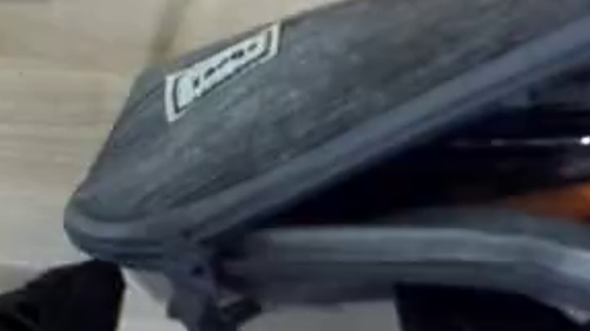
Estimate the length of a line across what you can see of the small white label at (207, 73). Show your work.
Physical size ≈ 4.0 cm
Endpoints: (164, 103), (277, 28)
Size in the image = √((277 − 164)² + (103 − 28)²) = 136 px
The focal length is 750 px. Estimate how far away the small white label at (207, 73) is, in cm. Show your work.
Distance = focal length × physical size / size in the image = 750 × 4.0 / 136 = 22.1 cm
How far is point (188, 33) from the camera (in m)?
0.247
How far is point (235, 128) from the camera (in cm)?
20.1
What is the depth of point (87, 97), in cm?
26.0
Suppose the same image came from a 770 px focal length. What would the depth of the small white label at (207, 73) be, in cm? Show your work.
Distance = focal length × physical size / size in the image = 770 × 4.0 / 136 = 22.6 cm
